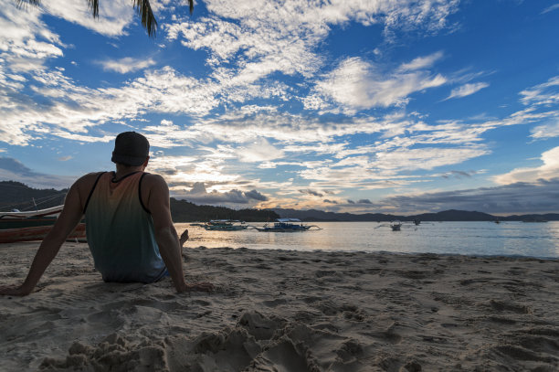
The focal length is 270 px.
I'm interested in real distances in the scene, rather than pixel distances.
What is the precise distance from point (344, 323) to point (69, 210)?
2.37 metres

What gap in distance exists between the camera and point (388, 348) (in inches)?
63.9

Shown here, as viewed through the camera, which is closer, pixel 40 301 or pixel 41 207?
pixel 40 301

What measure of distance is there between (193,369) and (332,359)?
0.71 m

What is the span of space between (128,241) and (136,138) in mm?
899

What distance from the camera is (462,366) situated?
1.43 m

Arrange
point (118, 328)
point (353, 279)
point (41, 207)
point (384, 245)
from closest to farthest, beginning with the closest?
point (118, 328) → point (353, 279) → point (384, 245) → point (41, 207)

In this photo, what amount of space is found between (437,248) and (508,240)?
1275cm

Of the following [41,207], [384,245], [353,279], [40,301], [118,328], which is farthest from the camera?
[41,207]

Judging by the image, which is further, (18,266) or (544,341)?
(18,266)

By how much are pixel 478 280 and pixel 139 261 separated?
426cm

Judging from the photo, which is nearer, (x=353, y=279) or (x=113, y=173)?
(x=113, y=173)

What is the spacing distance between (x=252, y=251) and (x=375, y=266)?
362 centimetres

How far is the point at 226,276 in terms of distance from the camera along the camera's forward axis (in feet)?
12.1

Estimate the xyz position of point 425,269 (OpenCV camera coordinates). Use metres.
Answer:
(2.58, 1.47, 4.82)

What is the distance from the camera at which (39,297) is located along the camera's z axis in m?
2.22

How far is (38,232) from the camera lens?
28.5 feet

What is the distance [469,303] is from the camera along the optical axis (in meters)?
2.65

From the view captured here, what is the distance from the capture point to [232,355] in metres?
1.43

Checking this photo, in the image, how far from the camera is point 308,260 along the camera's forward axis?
5551 mm

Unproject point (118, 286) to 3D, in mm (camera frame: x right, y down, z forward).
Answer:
(-1549, 965, 2611)

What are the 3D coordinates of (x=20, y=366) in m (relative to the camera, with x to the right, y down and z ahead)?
(-1.19, 0.82, 1.24)

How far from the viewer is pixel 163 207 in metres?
2.21
